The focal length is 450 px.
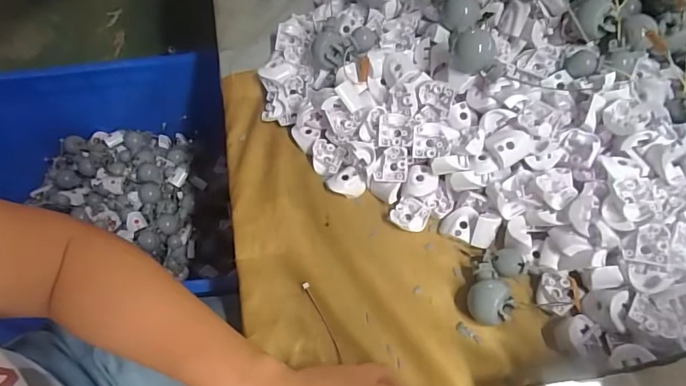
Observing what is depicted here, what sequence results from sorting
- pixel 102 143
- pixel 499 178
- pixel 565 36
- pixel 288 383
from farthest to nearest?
1. pixel 102 143
2. pixel 565 36
3. pixel 499 178
4. pixel 288 383

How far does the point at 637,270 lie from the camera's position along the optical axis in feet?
1.14

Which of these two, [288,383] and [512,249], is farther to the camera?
[512,249]

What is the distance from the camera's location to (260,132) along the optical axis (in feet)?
1.60

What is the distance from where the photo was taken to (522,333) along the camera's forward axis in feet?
1.22

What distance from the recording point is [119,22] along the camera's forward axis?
7.029 feet

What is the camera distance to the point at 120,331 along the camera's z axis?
0.32 metres

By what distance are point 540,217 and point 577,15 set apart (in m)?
0.20

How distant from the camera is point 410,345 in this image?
1.208ft

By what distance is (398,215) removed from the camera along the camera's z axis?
41.4 cm

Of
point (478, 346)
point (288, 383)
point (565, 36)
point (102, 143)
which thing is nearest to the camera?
point (288, 383)

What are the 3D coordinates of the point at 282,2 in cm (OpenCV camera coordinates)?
(-8.1, -25.4, 60.1)

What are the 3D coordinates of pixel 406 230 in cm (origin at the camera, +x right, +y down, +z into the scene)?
(5.9, 3.5, 41.9)

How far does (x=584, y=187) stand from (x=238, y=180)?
0.32 m

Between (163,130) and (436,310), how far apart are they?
0.73 meters

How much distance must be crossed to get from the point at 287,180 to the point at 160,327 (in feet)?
0.64

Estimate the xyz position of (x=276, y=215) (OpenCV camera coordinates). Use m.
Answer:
(-0.064, 0.022, 0.434)

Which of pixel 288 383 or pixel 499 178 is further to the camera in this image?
pixel 499 178

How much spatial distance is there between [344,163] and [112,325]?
0.24m

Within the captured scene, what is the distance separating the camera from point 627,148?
15.30 inches

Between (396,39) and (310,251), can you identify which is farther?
(396,39)

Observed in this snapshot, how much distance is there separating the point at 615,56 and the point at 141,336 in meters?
0.47

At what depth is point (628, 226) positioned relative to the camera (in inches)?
13.96
